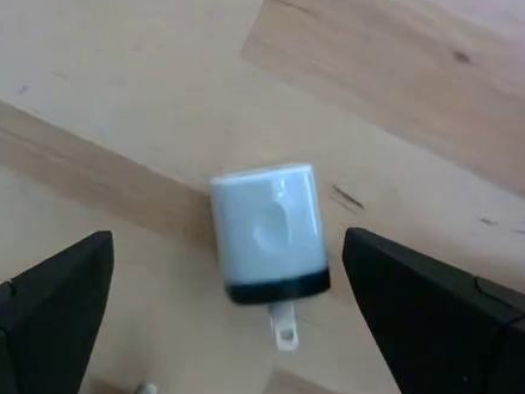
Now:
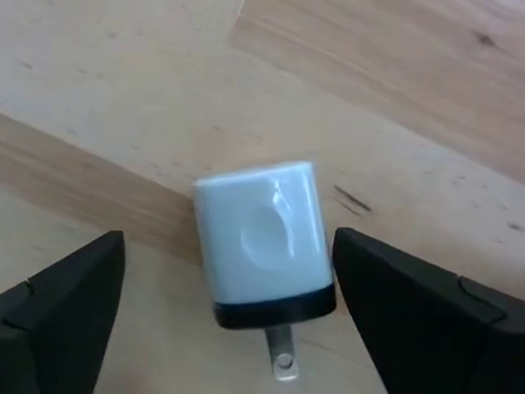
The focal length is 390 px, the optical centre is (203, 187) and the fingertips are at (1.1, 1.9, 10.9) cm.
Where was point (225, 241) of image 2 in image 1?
[237, 231]
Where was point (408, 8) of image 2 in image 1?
[394, 28]
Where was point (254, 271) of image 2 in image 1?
[260, 256]
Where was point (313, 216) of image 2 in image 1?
[312, 211]
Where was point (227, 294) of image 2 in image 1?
[236, 275]
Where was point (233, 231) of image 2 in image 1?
[244, 222]
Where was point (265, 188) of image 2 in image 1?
[273, 186]
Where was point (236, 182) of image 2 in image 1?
[249, 181]
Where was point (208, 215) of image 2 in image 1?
[222, 209]
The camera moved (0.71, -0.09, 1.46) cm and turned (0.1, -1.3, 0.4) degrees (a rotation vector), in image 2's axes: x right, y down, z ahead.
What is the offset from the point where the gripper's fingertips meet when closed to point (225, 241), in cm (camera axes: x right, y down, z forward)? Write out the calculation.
In image 1: (237, 231)
Lens distortion: small
With the camera's turn undone = (237, 231) rotated by (-0.1, 1.3, -0.4) degrees = (246, 232)
Disparity in x = 246 - 225 = 21 px
Pixels from centre = 246 - 203 = 43 px
Depth = (focal length * move right - pixels from centre * move ahead) / disparity = (390 * 0.71 - 43 * 1.46) / 21 = (276.9 - 62.78) / 21 = 214.12 / 21 = 10.2 cm
Right of the camera = (x - centre x) * depth / focal length = (225 - 203) * 10.2 / 390 = 0.6 cm
Down from the camera = (y - centre y) * depth / focal length = (241 - 187) * 10.2 / 390 = 1.4 cm
Offset = (right, down, depth) - fingertips = (0.6, 1.4, 10.2) - (1.1, 1.9, 10.9) = (-0.5, -0.5, -0.7) cm
Would closing now pinch that exact spot? yes
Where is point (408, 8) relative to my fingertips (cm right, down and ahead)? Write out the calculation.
In image 1: (394, 28)
Lens distortion: small
With the camera's turn undone = (394, 28) rotated by (-0.1, 1.3, -0.4) degrees = (404, 26)
Disparity in y = 26 - 8 = 18 px
Pixels from centre = 26 - 187 = -161 px
Depth = (focal length * move down - pixels from centre * move ahead) / disparity = (390 * (-0.09) - (-161) * 1.46) / 18 = (-35.1 - (-235.06)) / 18 = 199.96 / 18 = 11.1 cm
Right of the camera = (x - centre x) * depth / focal length = (408 - 203) * 11.1 / 390 = 5.8 cm
Down from the camera = (y - centre y) * depth / focal length = (8 - 187) * 11.1 / 390 = -5.1 cm
Offset = (right, down, depth) - fingertips = (5.8, -5.1, 11.1) - (1.1, 1.9, 10.9) = (4.7, -7.0, 0.2) cm
Would closing now pinch that exact spot? no
